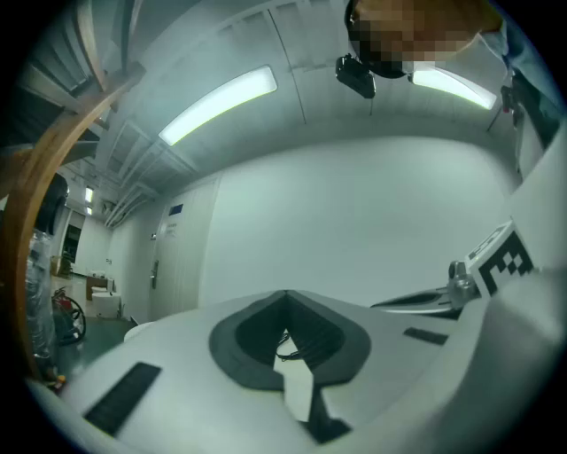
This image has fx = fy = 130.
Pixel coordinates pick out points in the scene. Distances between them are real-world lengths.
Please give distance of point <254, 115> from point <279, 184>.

Approx. 77.2 cm.

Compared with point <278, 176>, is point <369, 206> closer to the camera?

Yes.

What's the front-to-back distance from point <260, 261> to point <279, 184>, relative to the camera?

Approx. 13.6 cm.

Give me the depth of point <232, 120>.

Approx. 103.4 cm.

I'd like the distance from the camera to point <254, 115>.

Approx. 102.1 cm.

